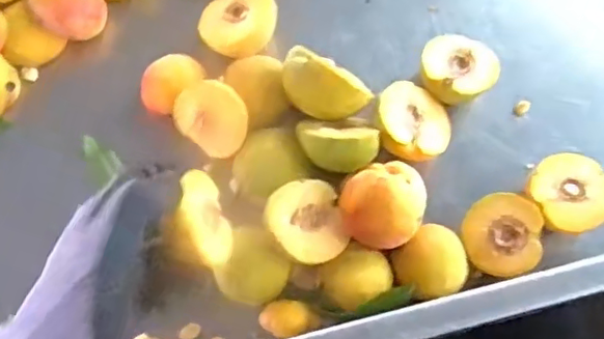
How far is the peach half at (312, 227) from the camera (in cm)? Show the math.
Opposite edges: (308, 178), (309, 266)
Real size ≈ 6.1 cm
Apparent size = √((309 − 308)² + (266 − 178)²) = 88 px
Focal length ≈ 630 px
Distance from the camera = focal length × real size ÷ apparent size = 630 × 6.1 ÷ 88 = 43.7 cm
